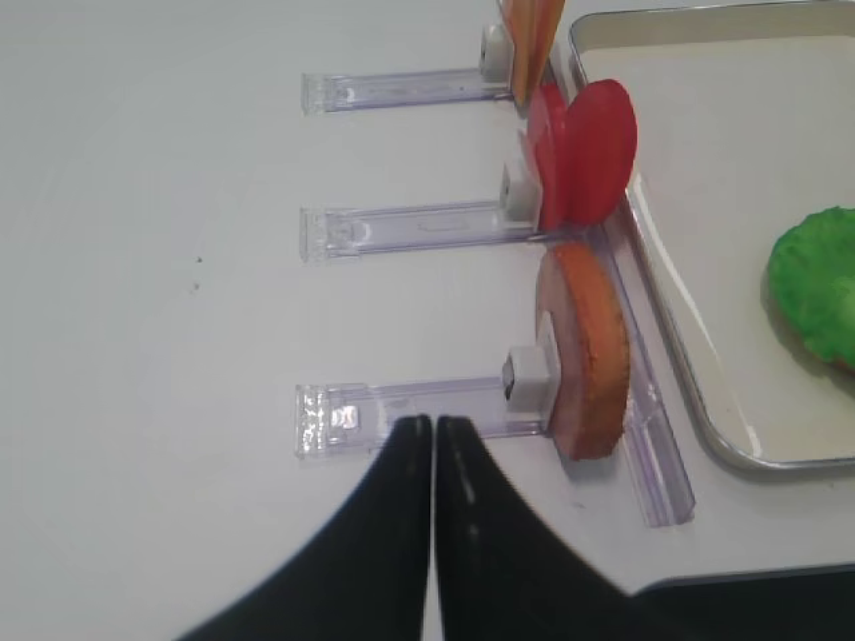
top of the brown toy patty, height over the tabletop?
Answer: 97 mm.
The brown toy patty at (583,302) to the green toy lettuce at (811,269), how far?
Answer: 180 mm.
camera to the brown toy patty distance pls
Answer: 262 mm.
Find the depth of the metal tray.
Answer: 465 mm.
